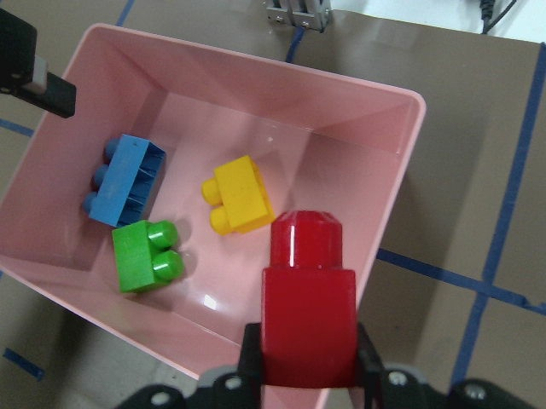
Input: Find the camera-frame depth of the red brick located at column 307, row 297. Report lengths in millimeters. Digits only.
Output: 131
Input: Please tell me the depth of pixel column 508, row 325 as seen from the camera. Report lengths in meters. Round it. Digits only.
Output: 0.32
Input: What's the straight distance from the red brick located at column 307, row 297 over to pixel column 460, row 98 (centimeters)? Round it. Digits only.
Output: 32
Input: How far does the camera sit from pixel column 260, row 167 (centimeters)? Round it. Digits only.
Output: 41
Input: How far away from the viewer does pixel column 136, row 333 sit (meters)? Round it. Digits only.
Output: 0.30
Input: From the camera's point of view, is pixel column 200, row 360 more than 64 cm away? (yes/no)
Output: no
